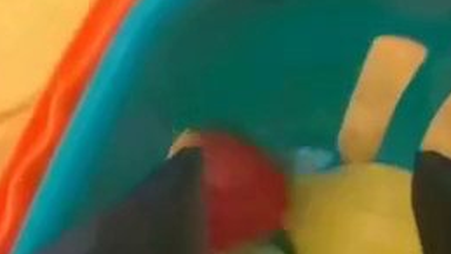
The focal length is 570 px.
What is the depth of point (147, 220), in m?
0.078
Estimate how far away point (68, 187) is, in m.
0.108
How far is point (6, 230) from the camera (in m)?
0.113
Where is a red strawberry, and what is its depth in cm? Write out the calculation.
Pixel: (242, 174)
Endpoints: (241, 142), (248, 243)
Size in pixels = sqrt((248 - 241)^2 + (243 - 142)^2) = 101 px
True size: about 2.8 cm
Depth = focal length * true size / size in pixels = 570 * 2.8 / 101 = 15.8 cm
